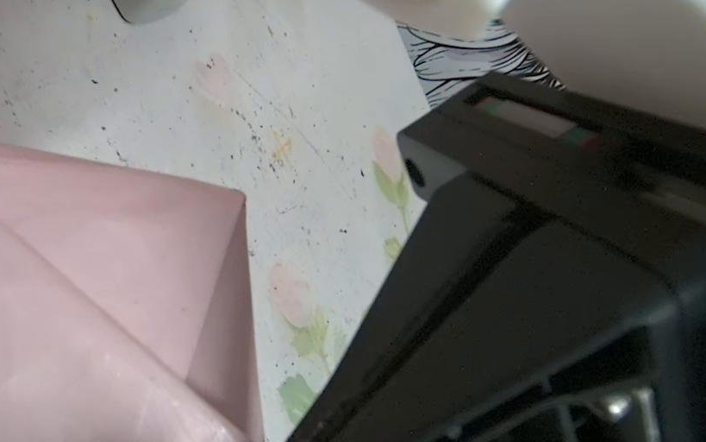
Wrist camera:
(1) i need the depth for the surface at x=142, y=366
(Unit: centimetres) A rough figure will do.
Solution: About 10 centimetres.
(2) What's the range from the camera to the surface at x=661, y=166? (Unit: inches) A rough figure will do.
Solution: Depth: 4 inches.
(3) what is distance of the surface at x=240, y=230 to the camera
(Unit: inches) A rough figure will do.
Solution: Its depth is about 5 inches.
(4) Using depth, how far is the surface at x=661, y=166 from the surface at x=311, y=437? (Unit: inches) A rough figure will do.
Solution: It's about 3 inches.
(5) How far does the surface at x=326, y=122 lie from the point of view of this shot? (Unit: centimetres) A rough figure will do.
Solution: Somewhere near 44 centimetres.
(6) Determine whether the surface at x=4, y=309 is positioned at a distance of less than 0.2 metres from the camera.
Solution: Yes
